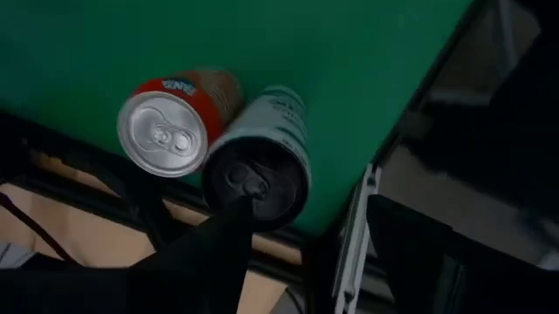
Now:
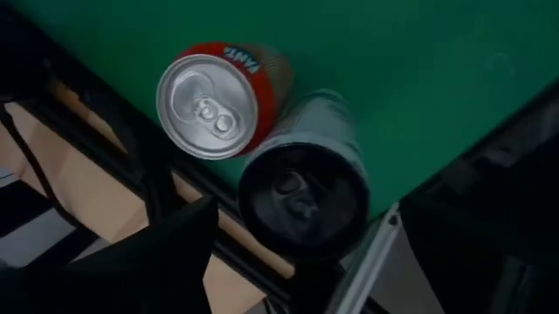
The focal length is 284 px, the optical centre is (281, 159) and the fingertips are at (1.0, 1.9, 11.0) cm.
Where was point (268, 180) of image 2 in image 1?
[222, 175]
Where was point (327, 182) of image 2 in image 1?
[270, 163]
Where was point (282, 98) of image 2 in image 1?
[232, 106]
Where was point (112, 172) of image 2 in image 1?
[111, 217]
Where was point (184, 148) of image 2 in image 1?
[157, 173]
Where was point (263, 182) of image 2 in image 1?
[219, 179]
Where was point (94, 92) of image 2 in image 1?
[74, 153]
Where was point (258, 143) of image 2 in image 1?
[209, 149]
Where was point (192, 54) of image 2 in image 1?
[137, 94]
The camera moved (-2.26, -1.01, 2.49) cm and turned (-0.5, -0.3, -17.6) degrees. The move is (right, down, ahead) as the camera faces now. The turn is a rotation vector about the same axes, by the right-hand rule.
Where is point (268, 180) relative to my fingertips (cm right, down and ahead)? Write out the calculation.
Match in image 1: (222, 175)
Lens distortion: small
Without the rotation = (222, 175) rotated by (0.5, 0.3, 17.6) degrees = (222, 154)
Parallax in x = 222 − 268 = -46 px
Pixels from centre = 222 − 281 = -59 px
Depth = (focal length × move right − pixels from centre × move ahead) ÷ parallax = (284 × (-2.26) − (-59) × 2.49) ÷ (-46) = (-641.84 − (-146.91)) ÷ (-46) = -494.93 ÷ (-46) = 10.8 cm
Right of the camera = (x − centre x) × depth ÷ focal length = (268 − 281) × 10.8 ÷ 284 = -0.5 cm
Down from the camera = (y − centre y) × depth ÷ focal length = (180 − 159) × 10.8 ÷ 284 = 0.8 cm
Offset = (right, down, depth) − fingertips = (-0.5, 0.8, 10.8) − (1.0, 1.9, 11.0) = (-1.5, -1.1, -0.2) cm
Would closing now pinch that exact spot? maybe
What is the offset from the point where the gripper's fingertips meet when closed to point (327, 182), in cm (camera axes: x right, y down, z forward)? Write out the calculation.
Match in image 1: (270, 163)
Lens distortion: small
Without the rotation = (270, 163) rotated by (0.5, 0.3, 17.6) degrees = (271, 157)
Parallax in x = 271 − 327 = -56 px
Pixels from centre = 271 − 281 = -10 px
Depth = (focal length × move right − pixels from centre × move ahead) ÷ parallax = (284 × (-2.26) − (-10) × 2.49) ÷ (-56) = (-641.84 − (-24.9)) ÷ (-56) = -616.94 ÷ (-56) = 11.0 cm
Right of the camera = (x − centre x) × depth ÷ focal length = (327 − 281) × 11.0 ÷ 284 = 1.8 cm
Down from the camera = (y − centre y) × depth ÷ focal length = (182 − 159) × 11.0 ÷ 284 = 0.9 cm
Offset = (right, down, depth) − fingertips = (1.8, 0.9, 11.0) − (1.0, 1.9, 11.0) = (0.8, -1.0, 0.0) cm
Would closing now pinch that exact spot? yes
